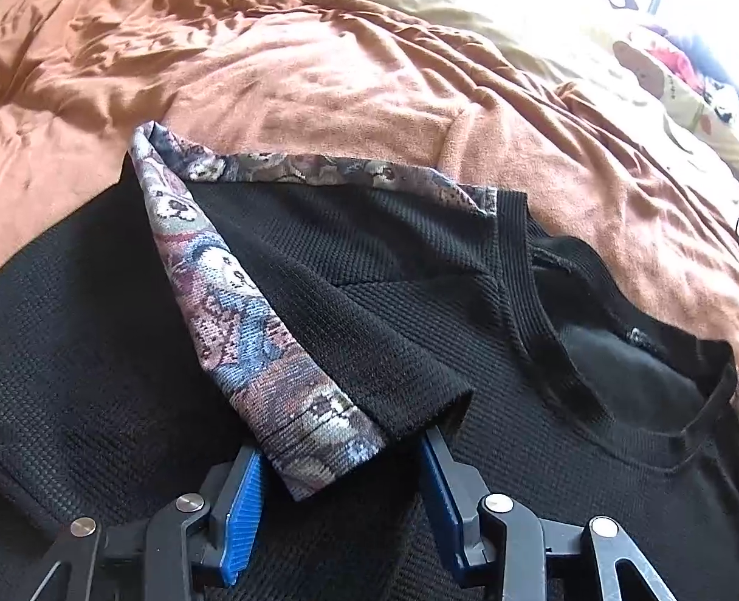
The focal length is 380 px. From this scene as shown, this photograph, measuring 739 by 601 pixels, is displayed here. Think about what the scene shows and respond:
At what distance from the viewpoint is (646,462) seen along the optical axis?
15.2 cm

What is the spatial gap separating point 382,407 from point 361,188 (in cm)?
13.8

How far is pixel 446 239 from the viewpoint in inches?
7.64

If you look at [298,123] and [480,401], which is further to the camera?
[298,123]

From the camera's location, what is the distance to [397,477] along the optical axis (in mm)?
117

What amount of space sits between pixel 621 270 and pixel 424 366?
0.683 feet

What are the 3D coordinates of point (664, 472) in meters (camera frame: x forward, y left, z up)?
(0.149, -0.161, -0.085)

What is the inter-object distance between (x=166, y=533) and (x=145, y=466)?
57 millimetres

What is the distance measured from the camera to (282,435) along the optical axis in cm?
10.3

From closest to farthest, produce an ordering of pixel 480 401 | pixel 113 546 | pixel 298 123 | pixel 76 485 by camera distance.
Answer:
1. pixel 113 546
2. pixel 76 485
3. pixel 480 401
4. pixel 298 123

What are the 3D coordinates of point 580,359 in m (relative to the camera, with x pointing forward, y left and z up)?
(0.177, -0.108, -0.027)

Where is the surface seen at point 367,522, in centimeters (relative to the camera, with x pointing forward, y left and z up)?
(10.9, 0.0, -6.9)

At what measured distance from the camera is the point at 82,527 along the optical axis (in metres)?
0.056

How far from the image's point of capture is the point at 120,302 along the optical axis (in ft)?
0.452

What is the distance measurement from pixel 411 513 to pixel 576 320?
0.464ft

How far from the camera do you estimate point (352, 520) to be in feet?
0.358

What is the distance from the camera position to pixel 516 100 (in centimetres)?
34.7

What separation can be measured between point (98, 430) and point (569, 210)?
1.011 feet

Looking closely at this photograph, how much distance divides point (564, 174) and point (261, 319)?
0.918 feet

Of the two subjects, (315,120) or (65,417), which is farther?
(315,120)

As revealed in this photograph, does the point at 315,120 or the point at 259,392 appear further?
the point at 315,120

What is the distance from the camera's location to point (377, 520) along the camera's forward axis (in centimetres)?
11.0

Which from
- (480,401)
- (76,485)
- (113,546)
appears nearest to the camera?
(113,546)
